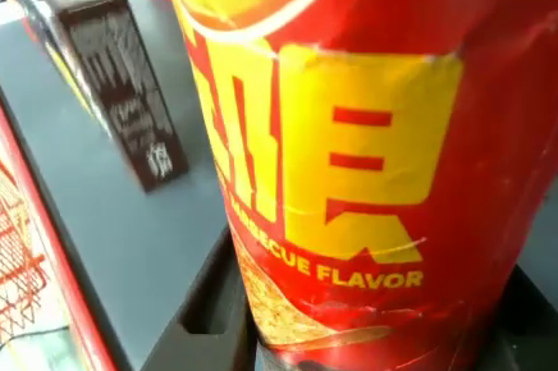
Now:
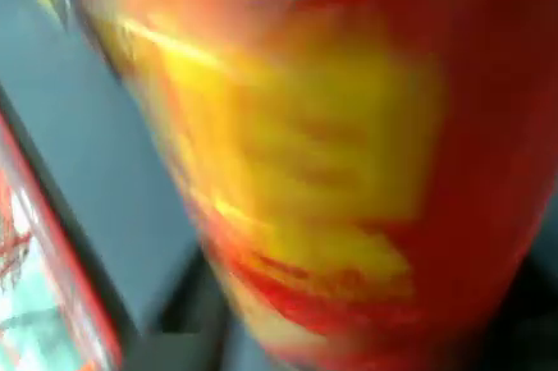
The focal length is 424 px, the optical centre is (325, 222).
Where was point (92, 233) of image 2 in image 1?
[127, 345]
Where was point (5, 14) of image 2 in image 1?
[46, 105]
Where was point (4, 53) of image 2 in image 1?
[45, 146]
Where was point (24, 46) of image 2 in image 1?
[63, 140]
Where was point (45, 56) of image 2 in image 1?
[81, 152]
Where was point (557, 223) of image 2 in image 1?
hidden
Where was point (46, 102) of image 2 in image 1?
[84, 204]
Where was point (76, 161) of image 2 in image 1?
[111, 270]
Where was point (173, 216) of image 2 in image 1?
hidden
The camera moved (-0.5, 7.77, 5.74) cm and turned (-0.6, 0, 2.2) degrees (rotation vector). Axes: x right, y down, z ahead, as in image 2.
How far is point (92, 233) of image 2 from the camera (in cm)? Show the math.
In image 1: (127, 345)
Lens distortion: small
Corrected for the turn = (127, 345) rotated by (0.6, 0, -2.2) degrees = (132, 348)
Shift in y = 348 - 233 = 115 px
Pixels from centre = 348 - 222 = 126 px
Depth = (focal length * move down - pixels from centre * move ahead) / shift = (424 * 7.77 - 126 * 5.74) / 115 = (3294.48 - 723.24) / 115 = 2571.24 / 115 = 22.4 cm
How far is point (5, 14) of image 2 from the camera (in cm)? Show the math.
In image 1: (46, 105)
Lens distortion: small
Corrected for the turn = (46, 105) rotated by (0.6, 0, -2.2) degrees = (41, 111)
Shift in y = 111 - 14 = 97 px
Pixels from centre = 111 - 222 = -111 px
Depth = (focal length * move down - pixels from centre * move ahead) / shift = (424 * 7.77 - (-111) * 5.74) / 97 = (3294.48 - (-637.14)) / 97 = 3931.62 / 97 = 40.5 cm
